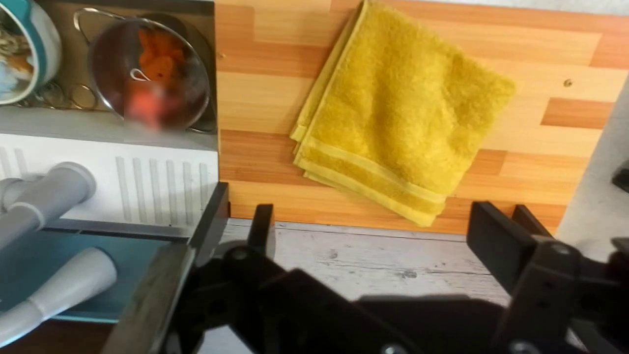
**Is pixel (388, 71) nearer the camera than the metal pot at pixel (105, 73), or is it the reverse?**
pixel (388, 71)

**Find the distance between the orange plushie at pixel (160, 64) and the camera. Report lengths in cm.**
40.5 centimeters

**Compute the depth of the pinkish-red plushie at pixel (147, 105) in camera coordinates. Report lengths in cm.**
41.7 centimeters

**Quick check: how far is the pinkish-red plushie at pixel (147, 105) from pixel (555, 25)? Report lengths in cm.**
42.3 centimeters

